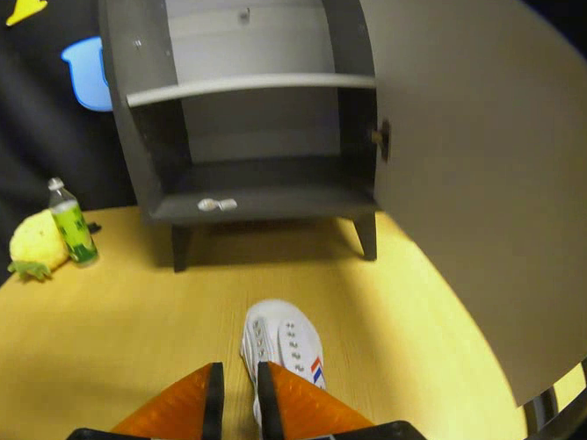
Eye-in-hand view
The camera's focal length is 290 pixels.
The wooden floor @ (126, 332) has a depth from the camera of 29.9 centimeters.
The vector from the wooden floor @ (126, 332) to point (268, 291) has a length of 20.6 centimeters.
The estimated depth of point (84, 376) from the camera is 22.3 centimeters.
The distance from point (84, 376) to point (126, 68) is 44.8 centimeters.
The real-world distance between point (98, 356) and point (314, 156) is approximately 56.9 centimeters.
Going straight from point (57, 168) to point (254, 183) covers 57.5 centimeters.
